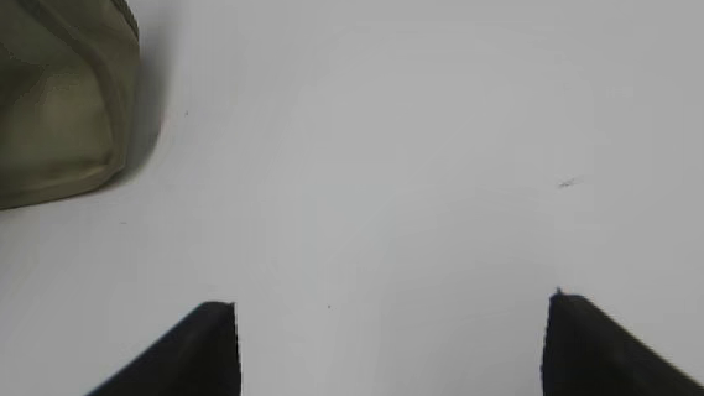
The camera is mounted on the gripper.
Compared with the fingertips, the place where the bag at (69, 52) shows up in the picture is higher.
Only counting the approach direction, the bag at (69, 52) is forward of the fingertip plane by 27.5 centimetres.
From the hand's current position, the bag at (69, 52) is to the left.
